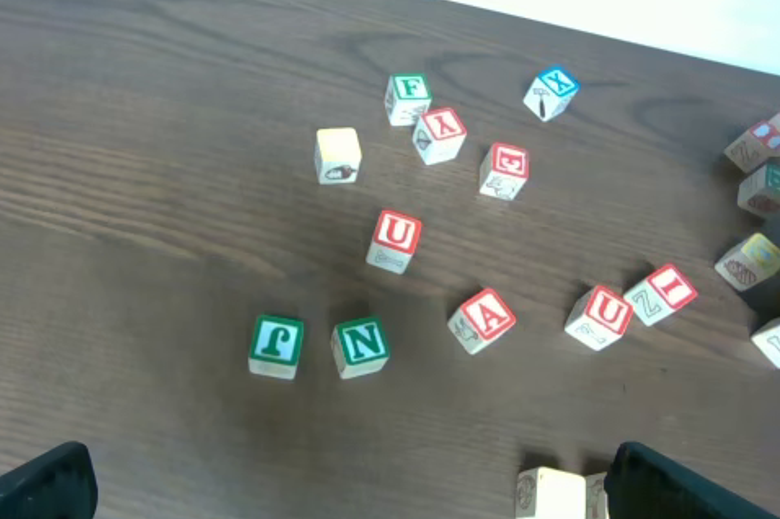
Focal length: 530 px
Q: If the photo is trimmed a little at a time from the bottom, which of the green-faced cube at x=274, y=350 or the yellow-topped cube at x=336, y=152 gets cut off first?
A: The green-faced cube
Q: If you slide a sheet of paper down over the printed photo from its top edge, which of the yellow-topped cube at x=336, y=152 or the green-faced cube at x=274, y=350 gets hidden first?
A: The yellow-topped cube
